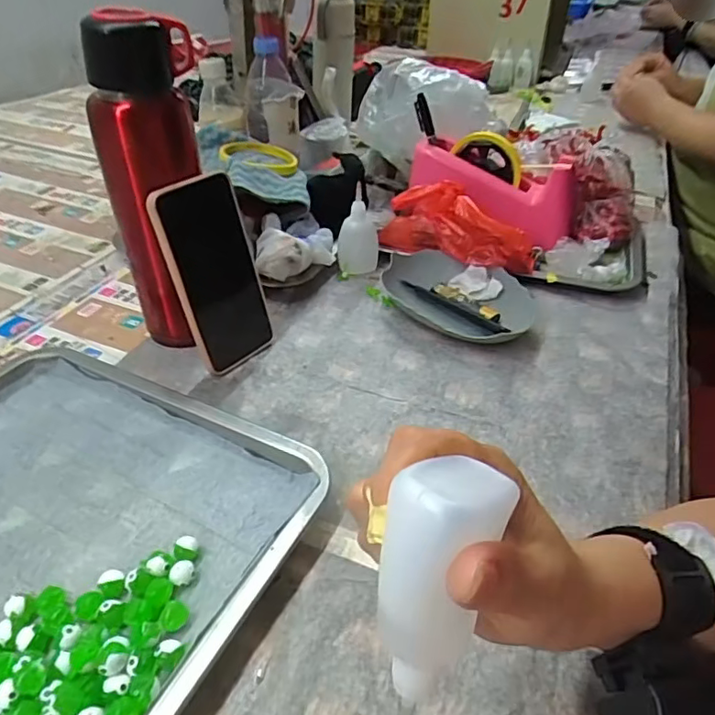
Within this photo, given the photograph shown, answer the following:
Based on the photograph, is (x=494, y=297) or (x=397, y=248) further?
(x=397, y=248)

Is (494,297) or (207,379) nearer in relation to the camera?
(207,379)

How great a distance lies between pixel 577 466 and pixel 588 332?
0.577 ft

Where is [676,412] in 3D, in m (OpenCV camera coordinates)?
(0.266, 0.045, 0.466)

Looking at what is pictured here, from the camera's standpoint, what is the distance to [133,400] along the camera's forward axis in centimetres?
46.1

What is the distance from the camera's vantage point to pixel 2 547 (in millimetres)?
364

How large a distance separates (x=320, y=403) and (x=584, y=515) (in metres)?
0.218

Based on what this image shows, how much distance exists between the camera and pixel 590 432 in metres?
0.440

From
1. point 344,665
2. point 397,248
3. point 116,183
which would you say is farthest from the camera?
point 397,248

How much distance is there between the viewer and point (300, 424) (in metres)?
0.454

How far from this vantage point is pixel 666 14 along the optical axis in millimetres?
1516

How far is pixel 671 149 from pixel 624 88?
14.6cm

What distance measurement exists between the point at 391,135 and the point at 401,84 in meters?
0.059

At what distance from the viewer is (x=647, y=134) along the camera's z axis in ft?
3.332

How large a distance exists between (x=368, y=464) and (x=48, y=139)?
0.872m

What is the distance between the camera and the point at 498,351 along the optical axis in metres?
0.521

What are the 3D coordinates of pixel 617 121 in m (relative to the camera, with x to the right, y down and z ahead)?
(0.497, -0.451, 1.072)

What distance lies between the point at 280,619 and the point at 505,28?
1273 mm

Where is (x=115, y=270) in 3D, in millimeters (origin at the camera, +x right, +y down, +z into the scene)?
(-272, -97, 631)

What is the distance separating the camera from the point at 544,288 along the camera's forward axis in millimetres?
586

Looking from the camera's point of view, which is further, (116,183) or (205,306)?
(205,306)

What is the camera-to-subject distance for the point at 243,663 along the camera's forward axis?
0.310m

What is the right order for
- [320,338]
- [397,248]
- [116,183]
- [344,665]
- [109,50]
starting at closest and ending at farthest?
[344,665] → [109,50] → [116,183] → [320,338] → [397,248]
